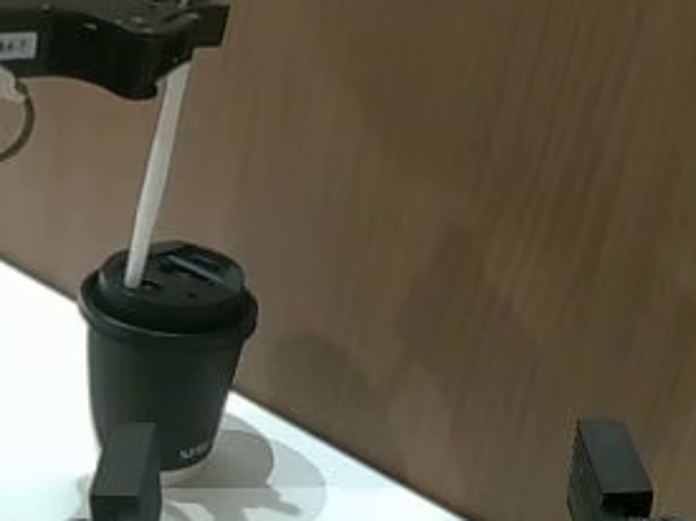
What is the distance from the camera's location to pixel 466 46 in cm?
47.5

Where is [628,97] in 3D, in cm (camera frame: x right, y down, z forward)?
(12.1, -7.1, 43.6)

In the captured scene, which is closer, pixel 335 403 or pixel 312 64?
pixel 312 64

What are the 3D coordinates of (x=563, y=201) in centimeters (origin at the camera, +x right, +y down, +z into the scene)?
(9.9, -2.8, 46.4)

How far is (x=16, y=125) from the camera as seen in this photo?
2.230 feet

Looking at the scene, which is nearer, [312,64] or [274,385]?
[312,64]

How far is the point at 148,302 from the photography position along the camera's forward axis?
0.463 m

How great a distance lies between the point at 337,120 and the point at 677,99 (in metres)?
0.176

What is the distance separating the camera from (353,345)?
55.3 centimetres

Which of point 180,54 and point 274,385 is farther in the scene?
point 274,385

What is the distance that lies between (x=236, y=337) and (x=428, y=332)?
105mm

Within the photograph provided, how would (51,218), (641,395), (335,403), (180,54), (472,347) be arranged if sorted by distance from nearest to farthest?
(180,54) < (641,395) < (472,347) < (335,403) < (51,218)

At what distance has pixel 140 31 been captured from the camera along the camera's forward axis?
0.342 metres

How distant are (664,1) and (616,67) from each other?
0.034 metres

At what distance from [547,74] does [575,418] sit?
0.165 meters

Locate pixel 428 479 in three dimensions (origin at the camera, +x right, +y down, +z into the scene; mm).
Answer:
(43, 118, 543)

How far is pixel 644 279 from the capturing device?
0.450 metres

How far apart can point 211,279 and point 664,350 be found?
0.215 m

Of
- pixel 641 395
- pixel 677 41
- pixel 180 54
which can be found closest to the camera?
pixel 180 54

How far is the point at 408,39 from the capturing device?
491 mm

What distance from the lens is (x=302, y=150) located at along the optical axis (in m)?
0.543

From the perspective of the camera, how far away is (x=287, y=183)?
1.818 ft

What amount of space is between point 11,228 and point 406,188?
13.18 inches
